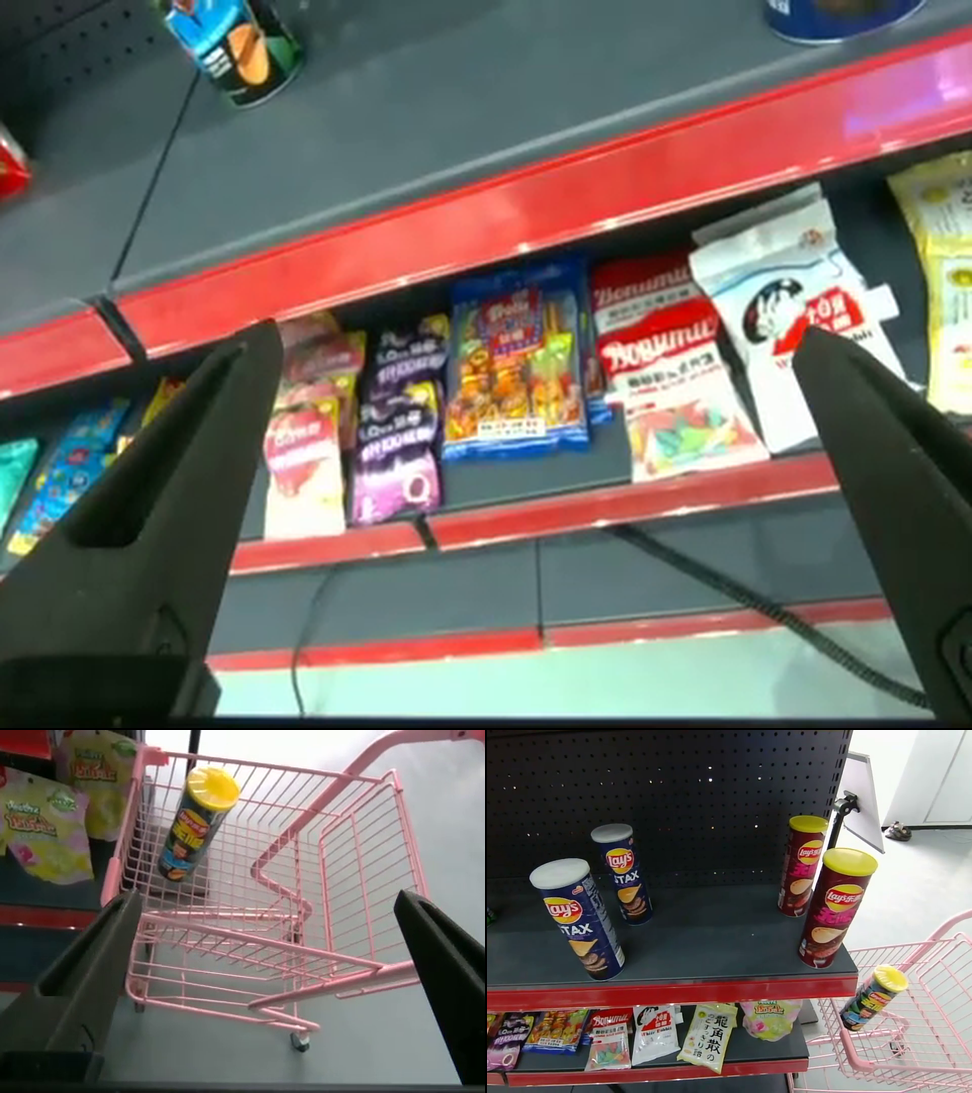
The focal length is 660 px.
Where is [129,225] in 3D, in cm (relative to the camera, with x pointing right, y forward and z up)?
(-24.0, 44.9, 9.3)

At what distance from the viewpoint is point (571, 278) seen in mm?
776

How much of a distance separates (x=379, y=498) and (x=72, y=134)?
1.489 ft

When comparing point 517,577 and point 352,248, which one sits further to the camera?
point 517,577

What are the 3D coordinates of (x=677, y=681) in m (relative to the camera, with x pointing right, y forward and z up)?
(0.278, 0.960, -0.462)

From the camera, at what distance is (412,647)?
107.6 cm

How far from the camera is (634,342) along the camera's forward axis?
0.677 meters

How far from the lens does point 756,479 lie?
62.2cm

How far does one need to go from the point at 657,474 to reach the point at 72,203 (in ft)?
1.787

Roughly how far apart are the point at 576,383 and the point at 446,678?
2.089 feet

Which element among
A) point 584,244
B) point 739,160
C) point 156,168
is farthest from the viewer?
point 584,244

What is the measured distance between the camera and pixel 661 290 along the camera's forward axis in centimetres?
72.1

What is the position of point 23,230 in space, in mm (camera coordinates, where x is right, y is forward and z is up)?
(-354, 512, 101)

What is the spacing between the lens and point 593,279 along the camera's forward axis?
0.786 meters

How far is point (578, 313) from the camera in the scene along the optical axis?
0.756 metres

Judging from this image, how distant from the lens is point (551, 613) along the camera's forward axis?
1004mm

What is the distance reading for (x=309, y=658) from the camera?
1.132 meters

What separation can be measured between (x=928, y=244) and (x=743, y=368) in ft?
0.699

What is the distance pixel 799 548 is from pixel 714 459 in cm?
40.7

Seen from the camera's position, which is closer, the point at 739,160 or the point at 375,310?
the point at 739,160

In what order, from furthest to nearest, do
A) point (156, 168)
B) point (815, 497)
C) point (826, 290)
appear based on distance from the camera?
point (815, 497)
point (826, 290)
point (156, 168)

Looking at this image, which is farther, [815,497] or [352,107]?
[815,497]

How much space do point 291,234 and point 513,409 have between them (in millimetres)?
387
